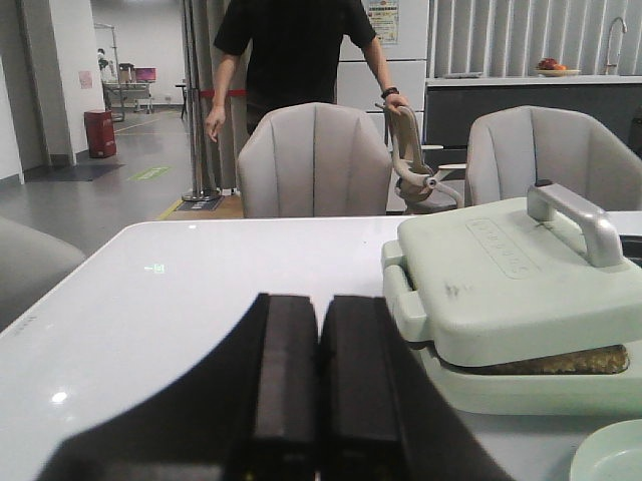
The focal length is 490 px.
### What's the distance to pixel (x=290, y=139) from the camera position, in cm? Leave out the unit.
144

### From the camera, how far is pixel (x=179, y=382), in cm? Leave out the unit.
8

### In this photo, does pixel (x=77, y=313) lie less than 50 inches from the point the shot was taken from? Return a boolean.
true

